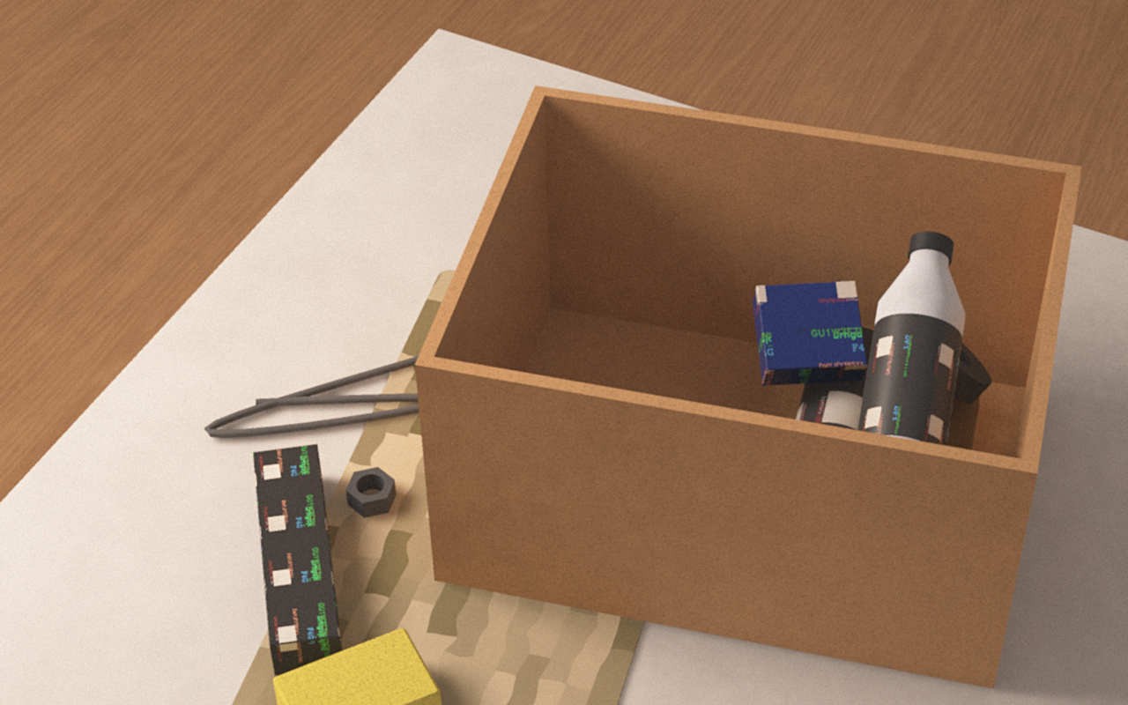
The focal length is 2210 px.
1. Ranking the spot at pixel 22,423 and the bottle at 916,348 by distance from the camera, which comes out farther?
the spot at pixel 22,423
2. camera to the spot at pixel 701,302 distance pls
about 1.73m
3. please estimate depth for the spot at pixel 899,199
about 1.61m
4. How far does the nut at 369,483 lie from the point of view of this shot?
about 1.64m
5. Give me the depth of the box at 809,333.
about 1.61m
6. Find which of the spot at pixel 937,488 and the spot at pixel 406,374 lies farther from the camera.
the spot at pixel 406,374
